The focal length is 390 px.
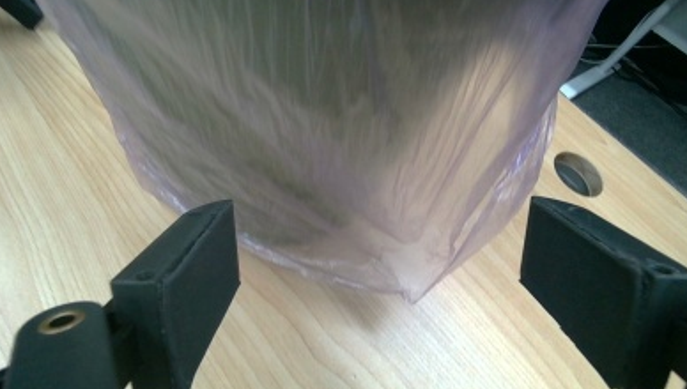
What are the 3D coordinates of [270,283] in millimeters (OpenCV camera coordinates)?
(-44, 54, 232)

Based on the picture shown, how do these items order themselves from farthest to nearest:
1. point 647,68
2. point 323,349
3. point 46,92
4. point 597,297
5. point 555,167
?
point 647,68
point 555,167
point 46,92
point 323,349
point 597,297

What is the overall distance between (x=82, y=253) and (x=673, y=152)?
1.950 m

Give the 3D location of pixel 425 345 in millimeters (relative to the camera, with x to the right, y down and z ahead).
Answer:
(50, 92, 235)

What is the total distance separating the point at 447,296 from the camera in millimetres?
255

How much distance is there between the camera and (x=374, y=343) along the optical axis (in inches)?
8.97

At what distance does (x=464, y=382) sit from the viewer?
0.229 metres

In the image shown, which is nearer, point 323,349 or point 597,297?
point 597,297

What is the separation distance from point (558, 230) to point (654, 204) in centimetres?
35.9

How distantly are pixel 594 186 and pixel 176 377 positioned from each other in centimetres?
38.7

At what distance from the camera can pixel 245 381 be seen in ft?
0.666

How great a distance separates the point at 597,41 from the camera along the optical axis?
1.703 m

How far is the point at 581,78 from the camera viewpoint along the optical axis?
1.563m

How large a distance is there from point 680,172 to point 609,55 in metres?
0.552

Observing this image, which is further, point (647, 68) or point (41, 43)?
point (647, 68)

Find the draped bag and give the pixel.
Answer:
(326,144)

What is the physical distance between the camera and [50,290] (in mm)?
203

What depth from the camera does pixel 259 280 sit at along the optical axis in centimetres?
23.2
